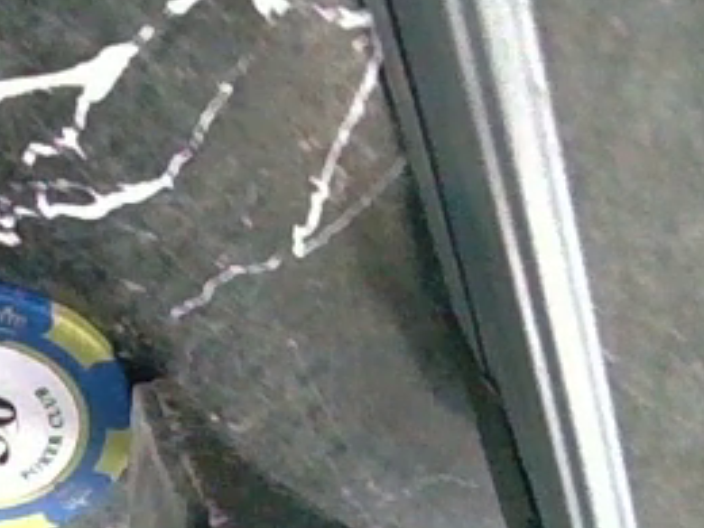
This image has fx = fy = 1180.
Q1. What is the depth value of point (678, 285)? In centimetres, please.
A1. Approximately 8.9 centimetres.

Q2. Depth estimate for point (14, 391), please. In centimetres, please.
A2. The depth is 14.1 centimetres.

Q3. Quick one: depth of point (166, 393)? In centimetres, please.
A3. It's roughly 14.9 centimetres from the lens.

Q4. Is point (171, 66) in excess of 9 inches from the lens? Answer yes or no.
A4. No.

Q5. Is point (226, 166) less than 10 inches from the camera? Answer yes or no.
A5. Yes.

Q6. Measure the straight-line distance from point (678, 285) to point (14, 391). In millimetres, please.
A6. About 83 millimetres.

